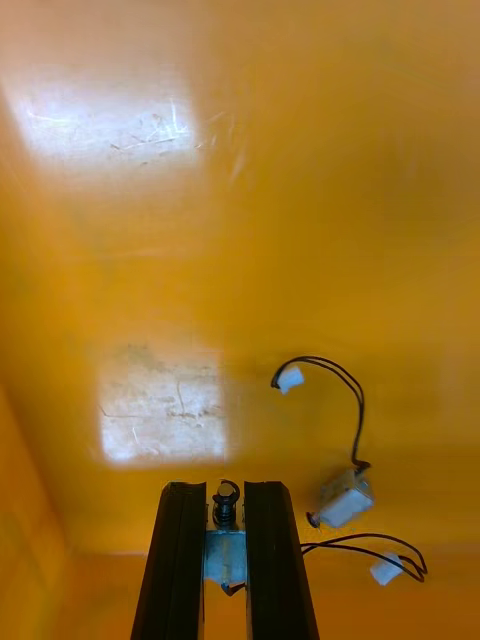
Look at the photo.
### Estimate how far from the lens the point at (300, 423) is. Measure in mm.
140mm

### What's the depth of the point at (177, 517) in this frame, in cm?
9.4cm

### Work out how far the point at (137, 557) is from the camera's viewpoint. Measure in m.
0.171m

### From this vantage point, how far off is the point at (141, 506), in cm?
16.1cm

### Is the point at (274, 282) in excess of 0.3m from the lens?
Nope

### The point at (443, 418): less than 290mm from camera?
Yep

